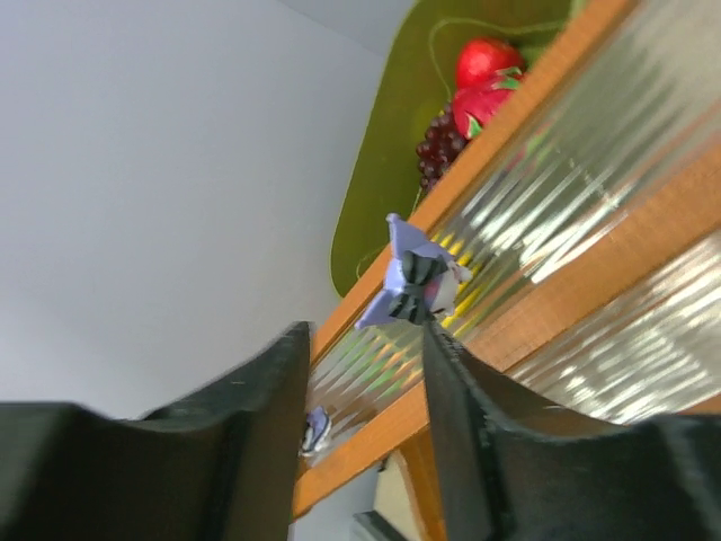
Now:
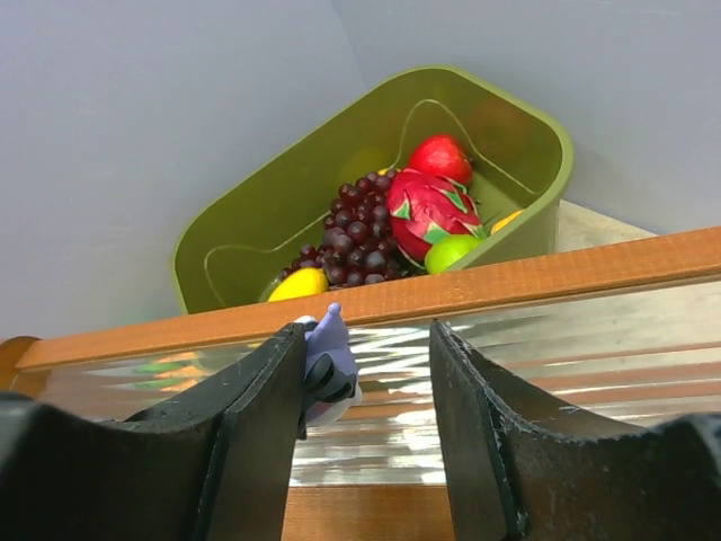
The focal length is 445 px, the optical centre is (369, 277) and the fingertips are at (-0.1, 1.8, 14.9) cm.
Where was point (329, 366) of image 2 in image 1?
[412, 257]
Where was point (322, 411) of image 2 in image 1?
[435, 294]
